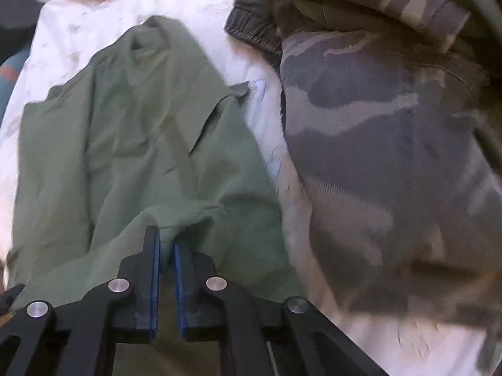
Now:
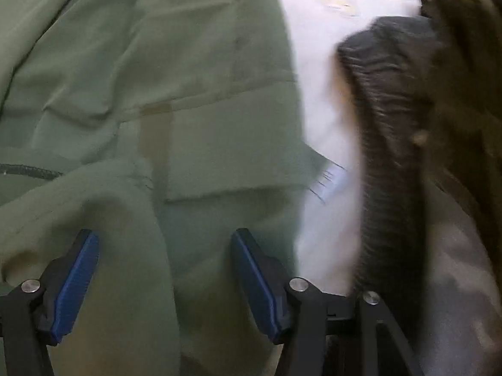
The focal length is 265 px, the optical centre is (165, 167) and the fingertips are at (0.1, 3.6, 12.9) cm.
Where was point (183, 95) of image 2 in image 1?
[173, 106]
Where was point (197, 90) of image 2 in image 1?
[177, 100]
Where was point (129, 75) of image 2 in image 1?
[146, 116]
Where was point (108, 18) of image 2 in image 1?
[120, 98]
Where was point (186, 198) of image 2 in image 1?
[195, 144]
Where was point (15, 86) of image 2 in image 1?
[89, 158]
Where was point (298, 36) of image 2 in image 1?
[208, 41]
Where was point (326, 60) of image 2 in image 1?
[227, 42]
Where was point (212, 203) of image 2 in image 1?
[204, 135]
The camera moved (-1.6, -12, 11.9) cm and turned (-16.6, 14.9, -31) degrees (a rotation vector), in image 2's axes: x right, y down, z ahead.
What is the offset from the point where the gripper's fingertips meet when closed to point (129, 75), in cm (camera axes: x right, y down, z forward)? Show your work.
Match in image 1: (146, 116)
Lens distortion: small
Corrected for the turn = (146, 116) rotated by (16.6, -14.9, 31) degrees = (128, 6)
Shift in y = 6 - 75 = -69 px
Pixels from centre = 6 - 167 = -161 px
Depth = (focal length * move down - pixels from centre * move ahead) / shift = (265 * (-12) - (-161) * 11.9) / (-69) = (-3180 - (-1915.9)) / (-69) = -1264.1 / (-69) = 18.3 cm
Right of the camera ~ -2.6 cm
Down from the camera ~ -6.7 cm
From the fingertips = (right, down, depth) - fingertips = (-2.6, -6.7, 18.3) - (0.1, 3.6, 12.9) = (-2.7, -10.3, 5.4) cm
Between the fingers? no
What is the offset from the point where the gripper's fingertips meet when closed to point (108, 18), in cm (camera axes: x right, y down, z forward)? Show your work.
Match in image 1: (120, 98)
Lens distortion: too large to triangulate
Depth by eye ~ 20.3 cm
Right of the camera ~ -5.0 cm
Down from the camera ~ -13.2 cm
From the fingertips = (right, down, depth) - fingertips = (-5.0, -13.2, 20.3) - (0.1, 3.6, 12.9) = (-5.1, -16.8, 7.4) cm
Between the fingers? no
